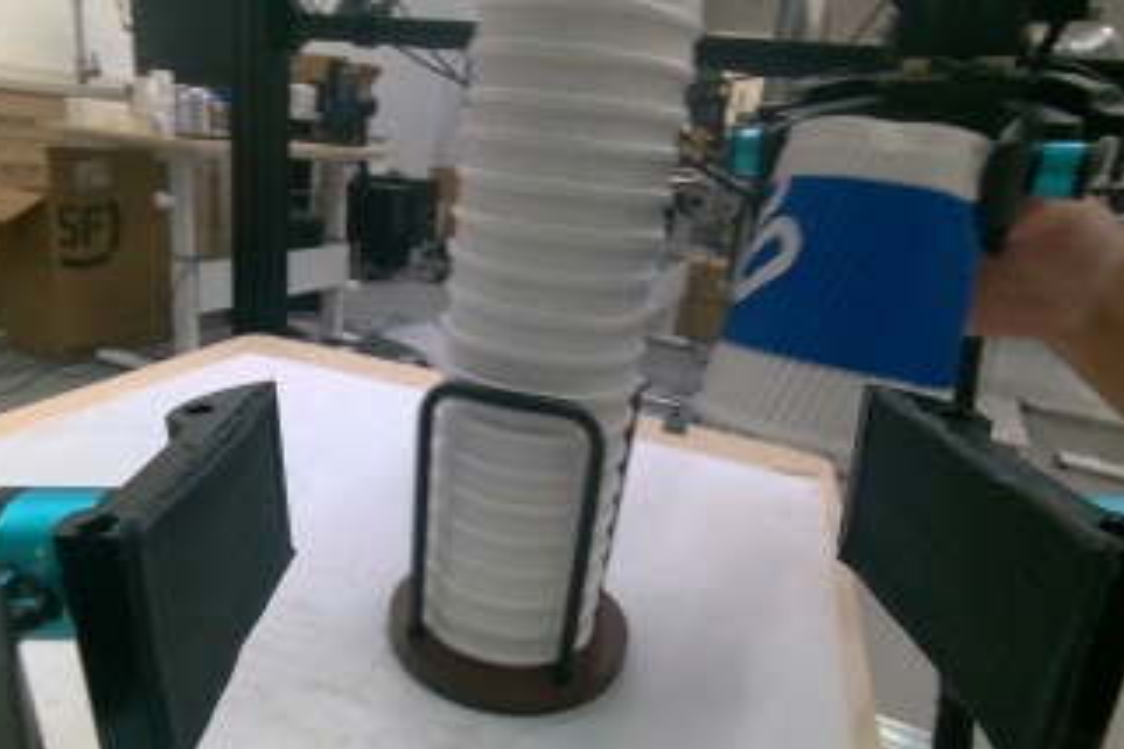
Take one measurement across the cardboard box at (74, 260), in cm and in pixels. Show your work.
Physical size ≈ 59.6 cm
Opposite edges: (57, 151), (88, 348)
Size in the image = √((88 − 57)² + (348 − 151)²) = 199 px
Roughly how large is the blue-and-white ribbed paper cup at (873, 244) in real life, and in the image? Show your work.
Physical size ≈ 9.0 cm
Opposite edges: (807, 445), (914, 123)
Size in the image = √((914 − 807)² + (445 − 123)²) = 339 px
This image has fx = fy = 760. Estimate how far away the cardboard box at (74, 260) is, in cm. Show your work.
Distance from the camera = focal length × physical size ÷ size in the image = 760 × 59.6 ÷ 199 = 227.6 cm
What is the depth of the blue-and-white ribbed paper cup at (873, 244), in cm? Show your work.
Distance from the camera = focal length × physical size ÷ size in the image = 760 × 9.0 ÷ 339 = 20.2 cm
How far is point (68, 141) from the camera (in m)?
2.222
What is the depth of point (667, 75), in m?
0.248
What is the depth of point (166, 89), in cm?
213.7
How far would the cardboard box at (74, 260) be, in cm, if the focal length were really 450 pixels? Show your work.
Distance from the camera = focal length × physical size ÷ size in the image = 450 × 59.6 ÷ 199 = 134.8 cm
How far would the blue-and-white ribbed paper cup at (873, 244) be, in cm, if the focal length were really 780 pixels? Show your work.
Distance from the camera = focal length × physical size ÷ size in the image = 780 × 9.0 ÷ 339 = 20.7 cm
